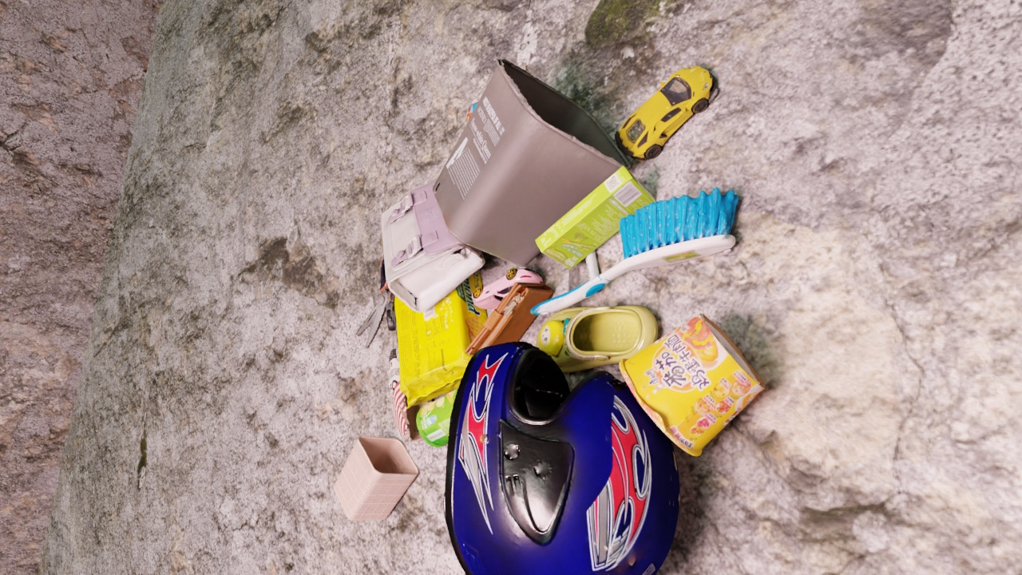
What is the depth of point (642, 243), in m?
0.947
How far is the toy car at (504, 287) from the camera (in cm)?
112.2
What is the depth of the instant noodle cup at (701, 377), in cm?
83.2
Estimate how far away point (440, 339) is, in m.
1.152
